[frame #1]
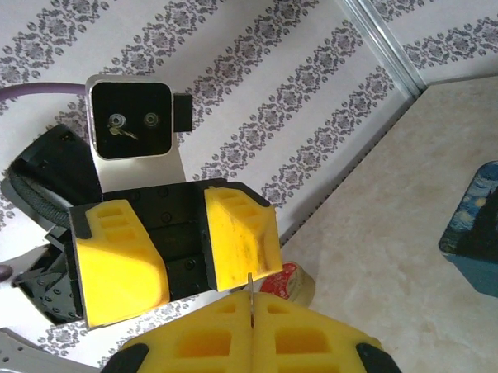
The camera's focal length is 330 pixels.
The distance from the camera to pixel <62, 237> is 0.255 m.
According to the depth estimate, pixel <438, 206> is 0.473 m from the camera.
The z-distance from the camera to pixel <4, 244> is 0.629 m.
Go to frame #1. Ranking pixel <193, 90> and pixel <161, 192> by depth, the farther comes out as pixel <193, 90>.
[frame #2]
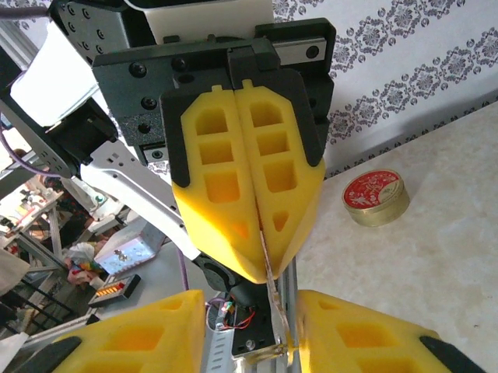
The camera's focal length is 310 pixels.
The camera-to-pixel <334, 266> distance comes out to 0.469 m.
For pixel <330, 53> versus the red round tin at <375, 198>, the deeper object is the red round tin at <375, 198>.
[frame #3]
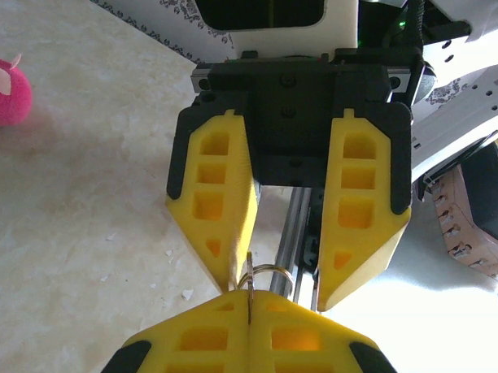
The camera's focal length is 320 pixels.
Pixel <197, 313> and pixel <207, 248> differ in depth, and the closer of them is pixel <197, 313>.
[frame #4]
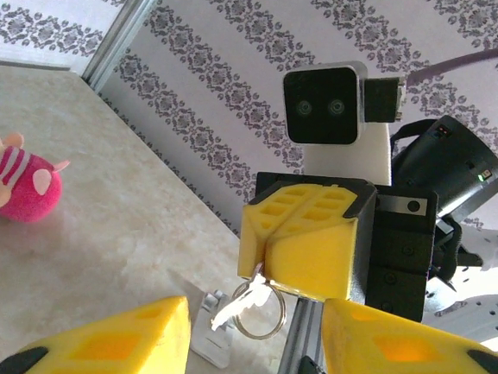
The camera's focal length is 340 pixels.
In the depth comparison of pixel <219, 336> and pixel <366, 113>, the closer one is pixel <366, 113>.
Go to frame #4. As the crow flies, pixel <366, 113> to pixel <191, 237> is 0.497 m.
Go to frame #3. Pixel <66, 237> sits 0.362 m from the camera.
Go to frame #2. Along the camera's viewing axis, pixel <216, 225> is 0.093 m out.
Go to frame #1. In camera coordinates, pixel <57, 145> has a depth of 0.230 m.
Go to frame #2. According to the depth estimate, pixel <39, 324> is 2.744 m from the camera.
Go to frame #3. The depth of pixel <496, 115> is 0.353 m.
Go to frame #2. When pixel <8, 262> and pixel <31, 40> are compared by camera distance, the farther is pixel <8, 262>.
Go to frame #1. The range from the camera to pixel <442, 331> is 0.349 m.
